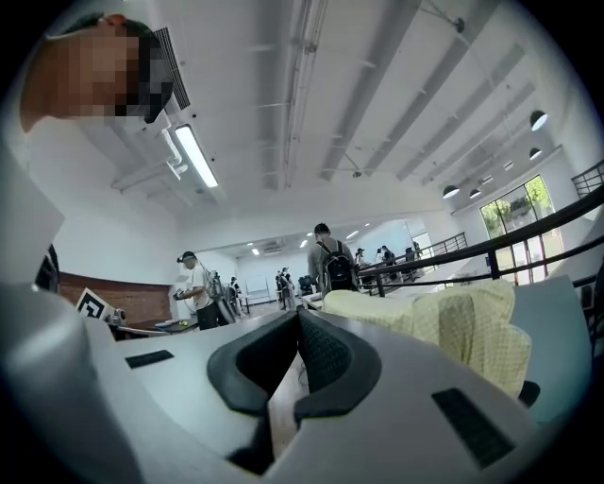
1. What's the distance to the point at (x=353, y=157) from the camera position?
~3.47 m.
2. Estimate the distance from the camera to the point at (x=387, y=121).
~2.45 m.
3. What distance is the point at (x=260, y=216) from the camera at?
~3.48 m.
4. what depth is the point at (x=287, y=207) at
~3.68 m.
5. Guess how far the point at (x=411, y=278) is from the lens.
~3.82 m.
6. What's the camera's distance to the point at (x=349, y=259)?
~1.45 m.
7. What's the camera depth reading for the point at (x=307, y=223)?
~3.67 m.
